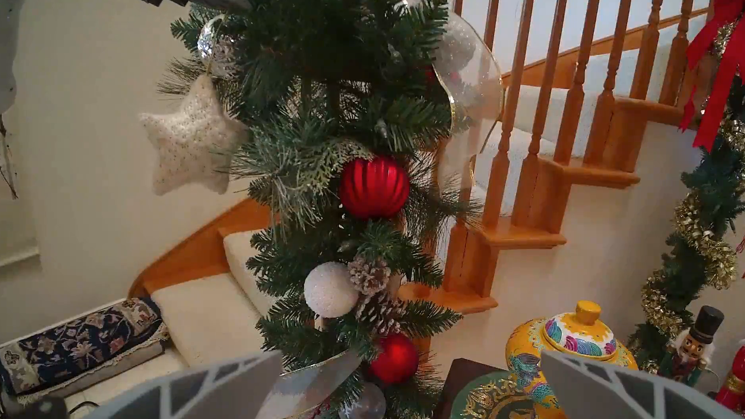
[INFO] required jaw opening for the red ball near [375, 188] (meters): 0.07
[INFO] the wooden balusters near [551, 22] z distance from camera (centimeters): 89
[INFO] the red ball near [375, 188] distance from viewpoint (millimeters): 395
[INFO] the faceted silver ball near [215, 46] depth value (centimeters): 41
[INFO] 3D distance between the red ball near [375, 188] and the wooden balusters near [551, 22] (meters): 0.81
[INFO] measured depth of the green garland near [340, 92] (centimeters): 42
